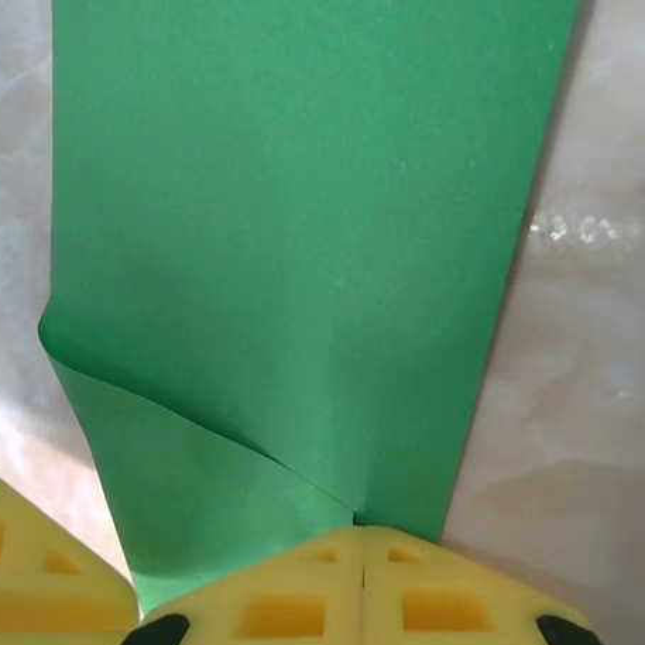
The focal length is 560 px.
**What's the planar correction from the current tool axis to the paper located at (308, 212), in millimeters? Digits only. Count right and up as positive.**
[-9, 54]

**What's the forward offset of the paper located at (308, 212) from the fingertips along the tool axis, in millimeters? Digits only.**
16

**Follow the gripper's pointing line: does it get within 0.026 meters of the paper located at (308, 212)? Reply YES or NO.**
NO.

